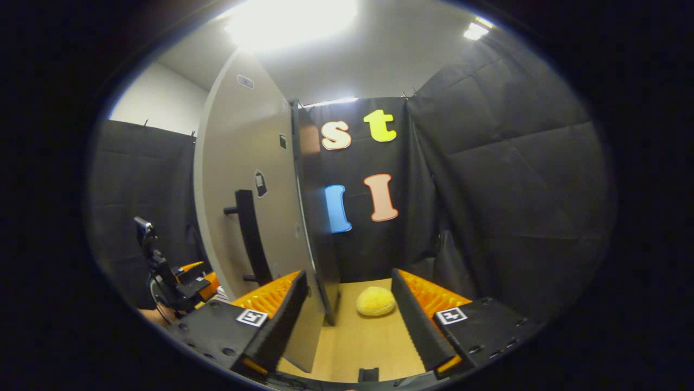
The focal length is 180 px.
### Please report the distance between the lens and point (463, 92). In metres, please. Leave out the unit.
0.197

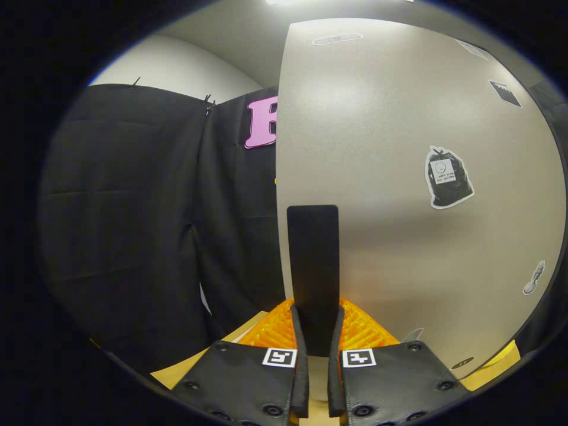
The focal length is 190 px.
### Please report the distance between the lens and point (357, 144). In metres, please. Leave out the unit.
0.135

